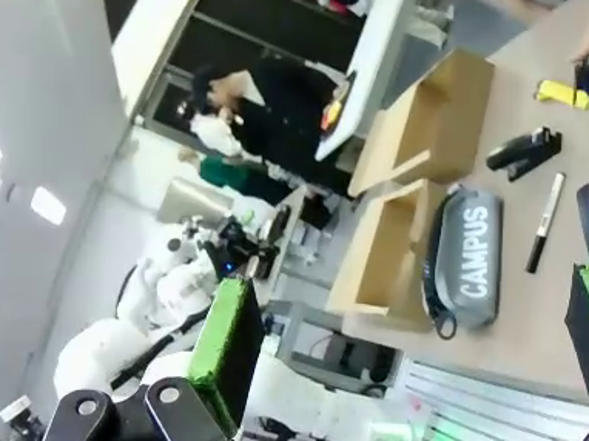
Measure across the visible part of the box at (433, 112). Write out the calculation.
True size ≈ 25.4 cm
Edges: (408, 182), (457, 49)
Apparent size = √((457 - 408)² + (182 - 49)²) = 142 px
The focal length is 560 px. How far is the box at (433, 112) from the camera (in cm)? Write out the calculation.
Distance from the camera = focal length · true size / apparent size = 560 · 25.4 / 142 = 100.2 cm
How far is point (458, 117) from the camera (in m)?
0.961
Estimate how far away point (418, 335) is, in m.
0.856
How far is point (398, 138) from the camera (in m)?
1.012
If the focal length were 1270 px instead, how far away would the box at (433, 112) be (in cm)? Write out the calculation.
Distance from the camera = focal length · true size / apparent size = 1270 · 25.4 / 142 = 227.2 cm
